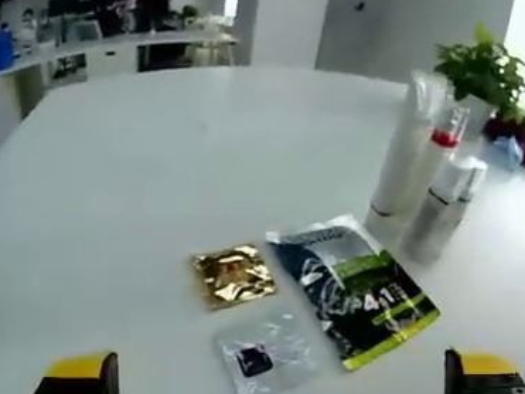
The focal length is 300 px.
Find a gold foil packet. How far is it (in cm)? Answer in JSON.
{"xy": [235, 274], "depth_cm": 26.5}
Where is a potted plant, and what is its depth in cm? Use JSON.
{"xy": [484, 72], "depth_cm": 68.9}
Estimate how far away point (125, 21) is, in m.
3.28
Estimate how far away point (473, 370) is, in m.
0.07
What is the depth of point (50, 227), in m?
0.27
